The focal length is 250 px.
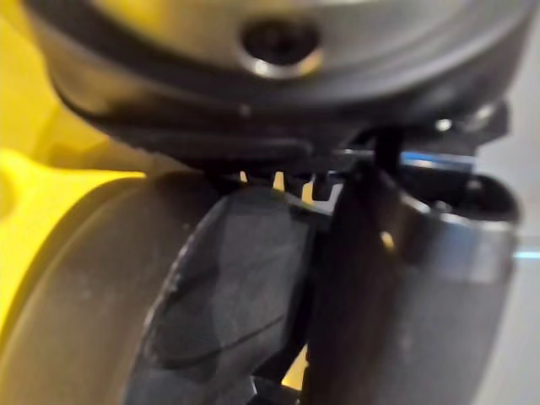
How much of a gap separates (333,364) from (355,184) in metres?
0.045

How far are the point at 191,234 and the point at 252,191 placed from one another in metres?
0.024

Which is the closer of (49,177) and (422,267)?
(422,267)

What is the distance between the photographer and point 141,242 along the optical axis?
7.3cm

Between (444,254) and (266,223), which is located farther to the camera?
(266,223)

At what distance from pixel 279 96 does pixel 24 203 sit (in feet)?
0.278

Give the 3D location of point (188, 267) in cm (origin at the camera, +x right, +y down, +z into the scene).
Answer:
(-2.7, 1.5, 7.4)

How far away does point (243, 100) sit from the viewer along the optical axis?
0.149 ft

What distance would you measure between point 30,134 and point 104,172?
22 mm

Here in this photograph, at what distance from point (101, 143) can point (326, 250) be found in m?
0.084

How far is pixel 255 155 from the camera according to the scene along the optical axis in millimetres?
66

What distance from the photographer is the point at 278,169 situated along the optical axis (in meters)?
0.079

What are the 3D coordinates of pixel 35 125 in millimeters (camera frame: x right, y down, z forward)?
(-77, -28, 77)

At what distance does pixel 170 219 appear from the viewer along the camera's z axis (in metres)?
0.076

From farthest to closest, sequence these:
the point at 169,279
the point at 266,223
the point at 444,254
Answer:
the point at 266,223 → the point at 169,279 → the point at 444,254

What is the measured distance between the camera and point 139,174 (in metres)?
0.088

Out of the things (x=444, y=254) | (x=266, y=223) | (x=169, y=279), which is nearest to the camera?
(x=444, y=254)

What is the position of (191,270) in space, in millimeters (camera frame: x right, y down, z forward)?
(-27, 16, 75)

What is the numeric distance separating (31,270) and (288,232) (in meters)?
0.082

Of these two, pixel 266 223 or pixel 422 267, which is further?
pixel 266 223

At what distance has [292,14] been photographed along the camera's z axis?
3.8cm

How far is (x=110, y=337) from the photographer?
6.3 centimetres

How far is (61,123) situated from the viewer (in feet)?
0.272
